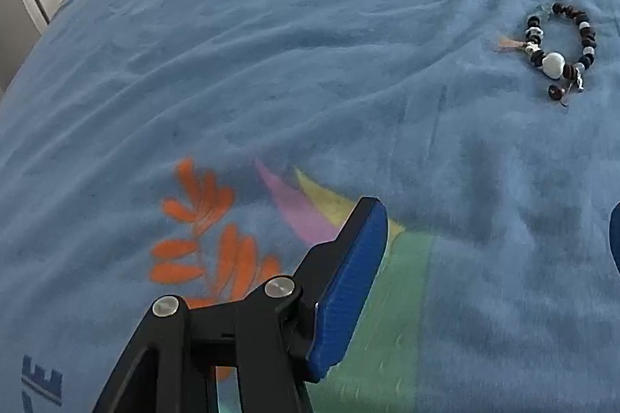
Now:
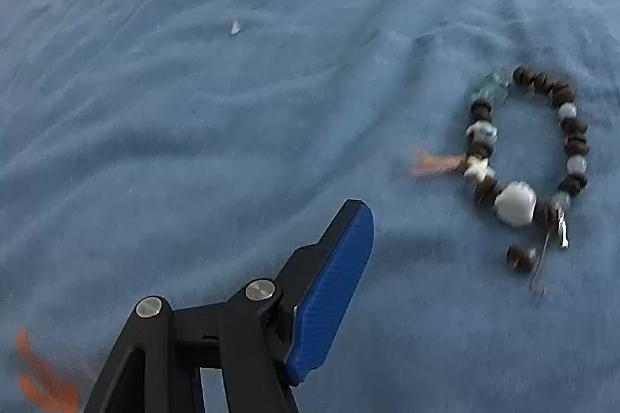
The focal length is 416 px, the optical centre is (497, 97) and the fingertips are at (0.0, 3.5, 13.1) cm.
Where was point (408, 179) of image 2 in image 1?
[493, 51]
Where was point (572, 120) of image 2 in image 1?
[586, 28]
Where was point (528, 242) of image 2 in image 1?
[560, 85]
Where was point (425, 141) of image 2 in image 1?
[502, 34]
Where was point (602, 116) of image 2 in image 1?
[605, 30]
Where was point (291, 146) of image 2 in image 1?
[421, 37]
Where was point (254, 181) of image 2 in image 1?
[400, 52]
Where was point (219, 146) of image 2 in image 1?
[371, 38]
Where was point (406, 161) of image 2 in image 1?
[492, 43]
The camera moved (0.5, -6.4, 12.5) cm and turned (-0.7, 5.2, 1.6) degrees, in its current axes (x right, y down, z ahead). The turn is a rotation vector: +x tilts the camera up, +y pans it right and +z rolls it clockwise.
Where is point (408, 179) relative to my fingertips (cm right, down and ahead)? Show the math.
Same point in image 1: (493, 51)
Lens distortion: small
Corrected for the turn = (493, 51) rotated by (0.7, -5.2, -1.6) degrees = (454, 46)
Shift in y = 46 - 179 = -133 px
Pixels from centre = 46 - 97 = -51 px
Depth = (focal length * move down - pixels from centre * move ahead) / shift = (416 * (-6.4) - (-51) * 12.5) / (-133) = (-2662.4 - (-637.5)) / (-133) = -2024.9 / (-133) = 15.2 cm
Right of the camera = (x - centre x) * depth / focal length = (408 - 497) * 15.2 / 416 = -3.3 cm
Down from the camera = (y - centre y) * depth / focal length = (179 - 97) * 15.2 / 416 = 3.0 cm
From the fingertips = (right, down, depth) - fingertips = (-3.3, 3.0, 15.2) - (0.0, 3.5, 13.1) = (-3.3, -0.5, 2.1) cm
Between the fingers? no
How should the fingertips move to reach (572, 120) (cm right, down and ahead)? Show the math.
Same point in image 1: (586, 28)
Lens distortion: small
Corrected for the turn = (586, 28) rotated by (0.7, -5.2, -1.6) degrees = (545, 22)
Shift in y = 22 - 120 = -98 px
Pixels from centre = 22 - 97 = -75 px
Depth = (focal length * move down - pixels from centre * move ahead) / shift = (416 * (-6.4) - (-75) * 12.5) / (-98) = (-2662.4 - (-937.5)) / (-98) = -1724.9 / (-98) = 17.6 cm
Right of the camera = (x - centre x) * depth / focal length = (572 - 497) * 17.6 / 416 = 3.2 cm
Down from the camera = (y - centre y) * depth / focal length = (120 - 97) * 17.6 / 416 = 1.0 cm
From the fingertips = (right, down, depth) - fingertips = (3.2, 1.0, 17.6) - (0.0, 3.5, 13.1) = (3.2, -2.5, 4.5) cm
Between the fingers? no
